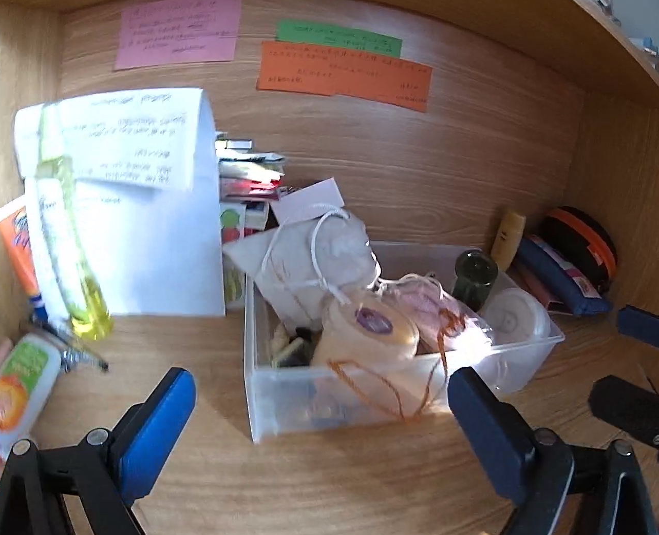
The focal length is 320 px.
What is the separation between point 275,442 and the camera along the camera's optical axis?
19.2cm

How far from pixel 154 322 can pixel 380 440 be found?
0.769 feet

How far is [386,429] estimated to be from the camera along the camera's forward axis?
0.693 feet

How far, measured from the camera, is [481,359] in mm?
191

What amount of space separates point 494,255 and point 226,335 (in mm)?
410

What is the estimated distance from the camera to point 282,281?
0.700 feet

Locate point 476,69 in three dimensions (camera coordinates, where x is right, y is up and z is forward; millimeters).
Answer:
(199, 270, 331)

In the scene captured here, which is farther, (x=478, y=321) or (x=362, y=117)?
(x=362, y=117)

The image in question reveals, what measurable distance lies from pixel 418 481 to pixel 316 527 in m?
0.08

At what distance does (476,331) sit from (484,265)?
92 millimetres

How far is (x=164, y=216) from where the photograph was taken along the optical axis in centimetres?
24.0

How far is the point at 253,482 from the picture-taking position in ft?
0.53

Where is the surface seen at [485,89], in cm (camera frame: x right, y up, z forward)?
(21.6, 24.8, 34.7)

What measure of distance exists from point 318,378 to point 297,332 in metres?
0.10

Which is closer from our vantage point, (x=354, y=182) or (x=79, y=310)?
(x=79, y=310)

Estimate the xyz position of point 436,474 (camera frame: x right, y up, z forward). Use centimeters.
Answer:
(7.7, -14.5, 17.8)

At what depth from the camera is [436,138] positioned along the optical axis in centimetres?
37.8

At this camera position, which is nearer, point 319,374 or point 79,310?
point 319,374

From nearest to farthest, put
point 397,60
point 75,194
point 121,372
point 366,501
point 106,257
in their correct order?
point 366,501 → point 75,194 → point 121,372 → point 106,257 → point 397,60

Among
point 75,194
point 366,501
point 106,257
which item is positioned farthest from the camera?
point 106,257

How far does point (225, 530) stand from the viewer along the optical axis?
0.13 metres

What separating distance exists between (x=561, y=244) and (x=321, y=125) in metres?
0.39

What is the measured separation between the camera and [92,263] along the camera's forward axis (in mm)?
241
